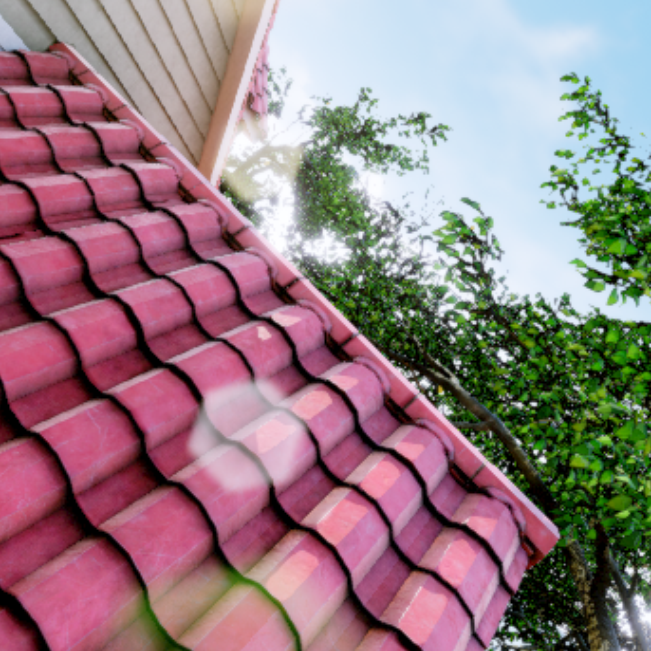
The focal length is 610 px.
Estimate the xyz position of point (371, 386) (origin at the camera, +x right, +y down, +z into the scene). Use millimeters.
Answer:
(267, 378, 4011)

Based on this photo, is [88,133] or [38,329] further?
[88,133]

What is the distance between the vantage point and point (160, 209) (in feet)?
13.6

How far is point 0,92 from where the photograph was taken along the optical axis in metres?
4.07

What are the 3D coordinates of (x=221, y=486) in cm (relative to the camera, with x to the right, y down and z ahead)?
(-51, 76, 292)

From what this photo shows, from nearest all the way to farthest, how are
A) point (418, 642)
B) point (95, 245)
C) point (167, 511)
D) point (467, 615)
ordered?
point (167, 511), point (418, 642), point (467, 615), point (95, 245)

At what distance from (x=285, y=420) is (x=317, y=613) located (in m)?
0.99

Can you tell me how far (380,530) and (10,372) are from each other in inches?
79.3

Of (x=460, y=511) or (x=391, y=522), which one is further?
(x=460, y=511)

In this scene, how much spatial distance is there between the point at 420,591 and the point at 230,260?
2262mm

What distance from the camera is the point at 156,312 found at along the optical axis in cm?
344

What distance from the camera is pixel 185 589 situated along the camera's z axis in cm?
263

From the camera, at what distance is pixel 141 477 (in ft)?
9.38

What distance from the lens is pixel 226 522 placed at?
2.85 m

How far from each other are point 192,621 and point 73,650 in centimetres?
50

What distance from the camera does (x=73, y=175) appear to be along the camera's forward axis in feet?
12.8

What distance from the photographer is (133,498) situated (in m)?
2.76

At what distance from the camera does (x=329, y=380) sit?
381 centimetres

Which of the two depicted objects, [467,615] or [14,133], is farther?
[14,133]

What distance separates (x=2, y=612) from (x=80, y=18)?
468cm

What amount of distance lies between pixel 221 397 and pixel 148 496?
710mm

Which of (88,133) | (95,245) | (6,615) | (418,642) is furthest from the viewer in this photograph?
(88,133)

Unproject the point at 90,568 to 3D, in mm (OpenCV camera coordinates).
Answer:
(-947, 961, 2403)
